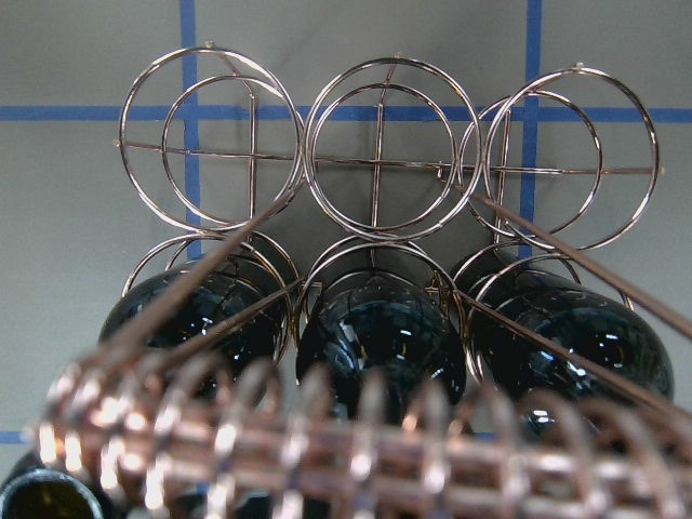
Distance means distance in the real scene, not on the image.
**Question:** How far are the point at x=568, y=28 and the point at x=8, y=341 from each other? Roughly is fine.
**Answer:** 46 cm.

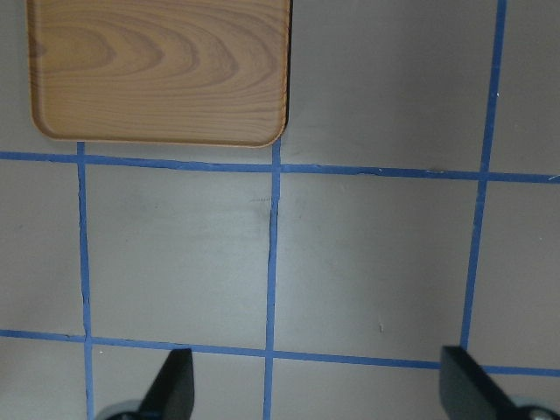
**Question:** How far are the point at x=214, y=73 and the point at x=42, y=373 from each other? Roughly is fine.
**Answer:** 46 cm.

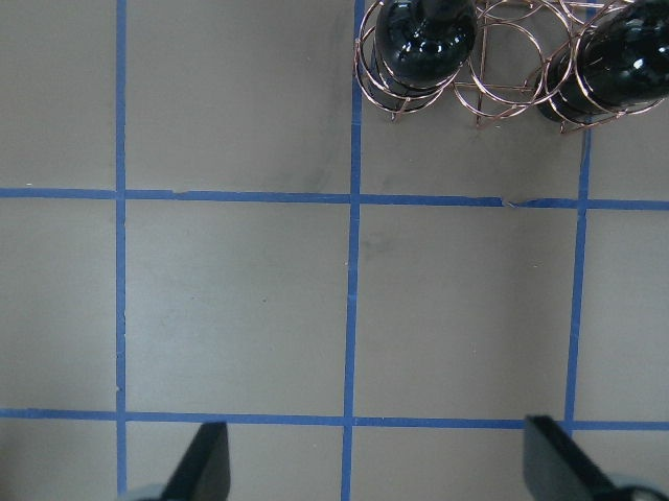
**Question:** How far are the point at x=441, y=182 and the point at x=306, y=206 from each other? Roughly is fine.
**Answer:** 14 cm.

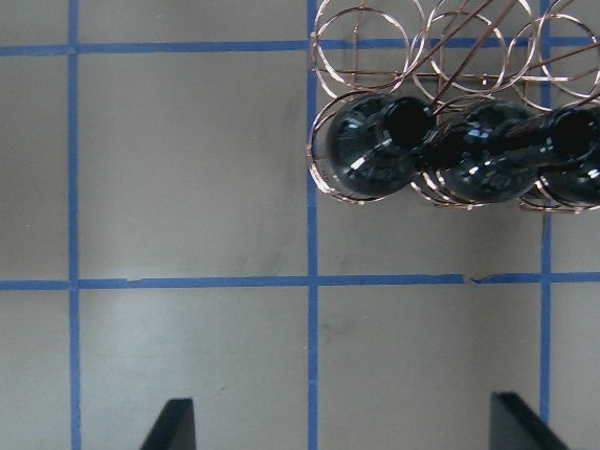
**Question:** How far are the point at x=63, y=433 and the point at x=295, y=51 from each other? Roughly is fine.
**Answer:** 46 cm.

